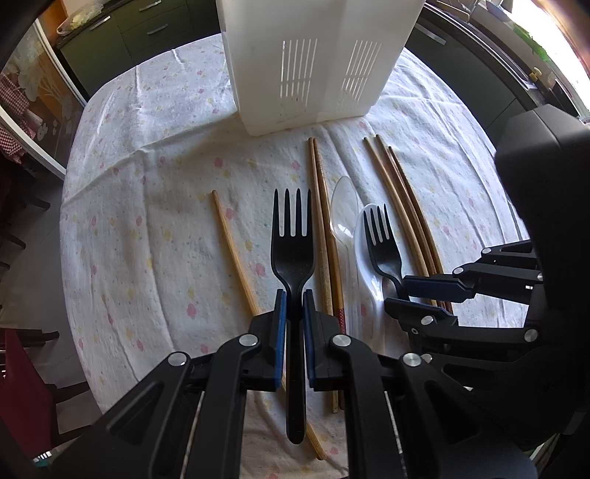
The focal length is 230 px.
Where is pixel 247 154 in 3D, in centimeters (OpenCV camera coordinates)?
(-3.9, -7.5, 18.3)

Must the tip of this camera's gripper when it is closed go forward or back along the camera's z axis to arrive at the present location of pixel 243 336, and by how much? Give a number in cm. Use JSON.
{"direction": "back", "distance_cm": 4.9}

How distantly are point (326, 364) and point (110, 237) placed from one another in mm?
203

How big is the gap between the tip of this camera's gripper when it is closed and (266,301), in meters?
0.03

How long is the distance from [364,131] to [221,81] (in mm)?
176

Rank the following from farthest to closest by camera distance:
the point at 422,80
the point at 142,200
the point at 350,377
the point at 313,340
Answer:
the point at 422,80 > the point at 142,200 > the point at 313,340 > the point at 350,377

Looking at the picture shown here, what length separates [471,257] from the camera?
17.6 cm

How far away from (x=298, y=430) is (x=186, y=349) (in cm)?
10.8

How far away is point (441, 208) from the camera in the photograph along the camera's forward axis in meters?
0.19

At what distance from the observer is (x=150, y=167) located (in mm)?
176

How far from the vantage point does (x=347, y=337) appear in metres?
0.08

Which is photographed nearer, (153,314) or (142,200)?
(153,314)

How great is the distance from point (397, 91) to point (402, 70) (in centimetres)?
8.4

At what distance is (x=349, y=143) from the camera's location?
0.19m

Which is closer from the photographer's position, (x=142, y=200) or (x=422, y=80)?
(x=142, y=200)

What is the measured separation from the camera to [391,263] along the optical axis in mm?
160

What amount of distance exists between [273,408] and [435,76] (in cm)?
50.4

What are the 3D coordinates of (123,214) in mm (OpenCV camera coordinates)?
(-154, -24, 163)

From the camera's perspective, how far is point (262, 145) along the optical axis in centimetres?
18.5

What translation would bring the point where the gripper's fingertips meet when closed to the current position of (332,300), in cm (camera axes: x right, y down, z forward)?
(2.8, 0.8, 2.7)

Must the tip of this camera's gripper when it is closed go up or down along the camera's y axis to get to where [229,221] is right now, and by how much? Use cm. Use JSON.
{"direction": "up", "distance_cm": 5.0}

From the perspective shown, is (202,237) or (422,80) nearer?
(202,237)

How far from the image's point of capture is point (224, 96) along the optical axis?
0.20m

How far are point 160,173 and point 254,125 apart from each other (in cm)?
9.6

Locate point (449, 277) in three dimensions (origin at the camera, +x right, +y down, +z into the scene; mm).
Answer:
(103, 24, 123)

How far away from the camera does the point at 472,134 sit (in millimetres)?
224

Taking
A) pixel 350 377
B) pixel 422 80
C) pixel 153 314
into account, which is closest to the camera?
pixel 350 377
